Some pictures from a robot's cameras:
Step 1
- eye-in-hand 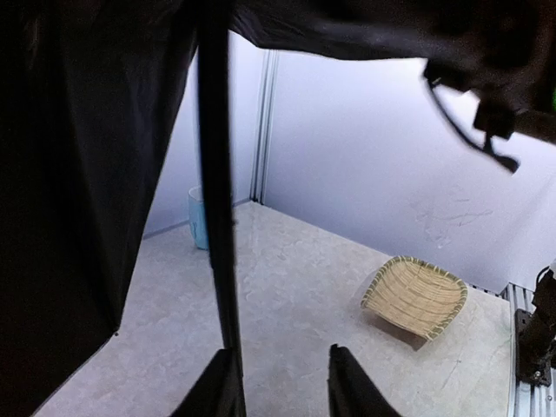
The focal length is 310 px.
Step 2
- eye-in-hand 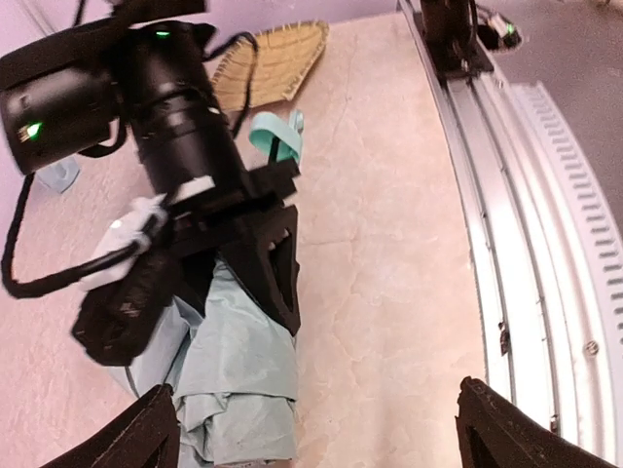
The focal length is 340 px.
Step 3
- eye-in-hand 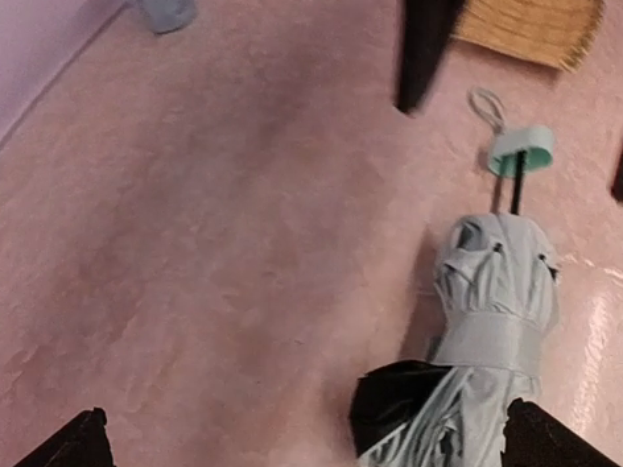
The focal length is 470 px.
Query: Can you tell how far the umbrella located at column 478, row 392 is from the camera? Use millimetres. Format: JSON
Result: {"estimate_mm": 211}
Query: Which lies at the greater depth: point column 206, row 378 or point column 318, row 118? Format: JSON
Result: {"estimate": "point column 318, row 118"}
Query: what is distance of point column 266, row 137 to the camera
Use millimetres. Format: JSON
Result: {"estimate_mm": 396}
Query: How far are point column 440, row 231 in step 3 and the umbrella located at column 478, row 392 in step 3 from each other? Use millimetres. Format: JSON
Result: {"estimate_mm": 145}
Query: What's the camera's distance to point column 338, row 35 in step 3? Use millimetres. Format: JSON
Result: {"estimate_mm": 458}
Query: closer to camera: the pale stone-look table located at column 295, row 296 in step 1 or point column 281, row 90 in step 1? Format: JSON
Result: {"estimate": "pale stone-look table located at column 295, row 296 in step 1"}
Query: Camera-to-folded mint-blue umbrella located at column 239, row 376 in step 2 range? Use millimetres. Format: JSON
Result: {"estimate_mm": 151}
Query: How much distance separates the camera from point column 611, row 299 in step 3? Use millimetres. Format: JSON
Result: {"estimate_mm": 285}
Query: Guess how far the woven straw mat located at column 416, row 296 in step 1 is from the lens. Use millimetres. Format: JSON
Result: {"estimate_mm": 502}
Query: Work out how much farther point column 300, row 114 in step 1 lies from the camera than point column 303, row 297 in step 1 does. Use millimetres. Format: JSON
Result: {"estimate_mm": 292}
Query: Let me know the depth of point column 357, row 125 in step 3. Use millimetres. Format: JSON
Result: {"estimate_mm": 392}
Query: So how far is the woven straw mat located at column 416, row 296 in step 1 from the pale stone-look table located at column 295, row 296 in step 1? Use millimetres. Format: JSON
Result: {"estimate_mm": 221}
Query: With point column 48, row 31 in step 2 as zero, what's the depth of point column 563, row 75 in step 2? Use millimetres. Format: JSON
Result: {"estimate_mm": -243}
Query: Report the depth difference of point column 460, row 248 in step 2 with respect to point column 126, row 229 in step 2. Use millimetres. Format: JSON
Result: {"estimate_mm": 111}
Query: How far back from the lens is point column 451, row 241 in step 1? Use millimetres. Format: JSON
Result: {"estimate_mm": 633}
